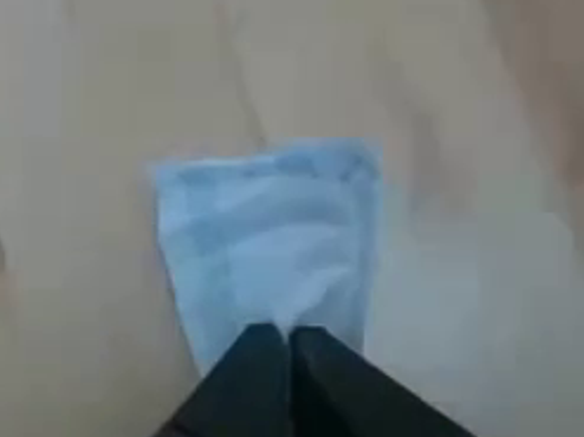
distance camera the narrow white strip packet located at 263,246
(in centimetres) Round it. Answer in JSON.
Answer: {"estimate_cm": 11}
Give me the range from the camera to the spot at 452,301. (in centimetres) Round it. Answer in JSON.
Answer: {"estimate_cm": 11}
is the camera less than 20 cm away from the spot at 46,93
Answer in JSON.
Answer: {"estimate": true}
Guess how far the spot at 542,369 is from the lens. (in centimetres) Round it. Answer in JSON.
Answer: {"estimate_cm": 11}
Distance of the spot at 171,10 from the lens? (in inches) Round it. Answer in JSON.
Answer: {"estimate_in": 5}
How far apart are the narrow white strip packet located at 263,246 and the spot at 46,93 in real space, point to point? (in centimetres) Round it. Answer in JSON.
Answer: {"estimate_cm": 4}
